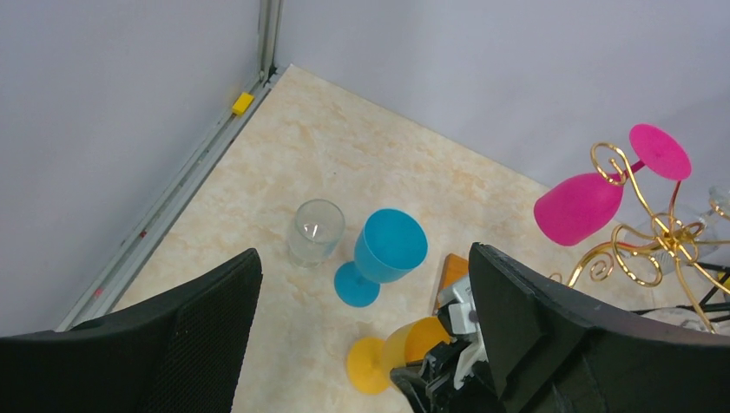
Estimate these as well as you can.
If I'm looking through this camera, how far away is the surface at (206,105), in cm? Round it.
Looks like 64 centimetres.
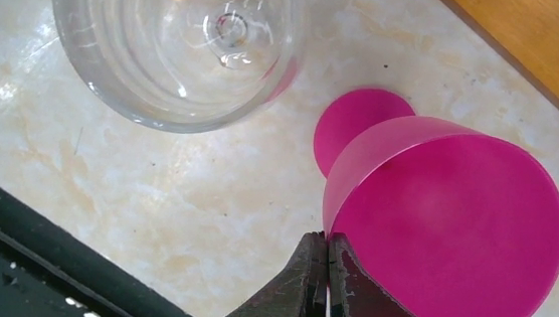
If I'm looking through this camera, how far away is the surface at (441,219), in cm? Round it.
Looks like 16 centimetres.
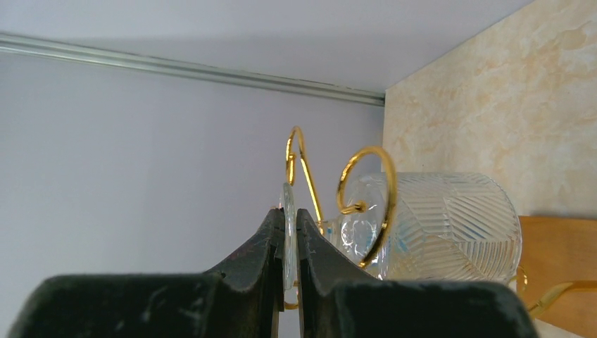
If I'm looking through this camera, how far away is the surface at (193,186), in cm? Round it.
Looks like 75 centimetres.
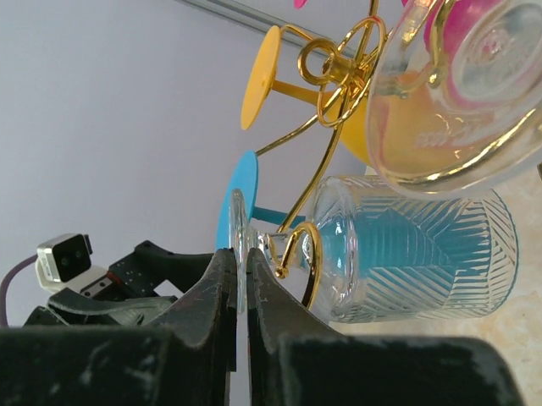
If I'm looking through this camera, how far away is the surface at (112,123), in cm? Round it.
Looks like 70 centimetres.
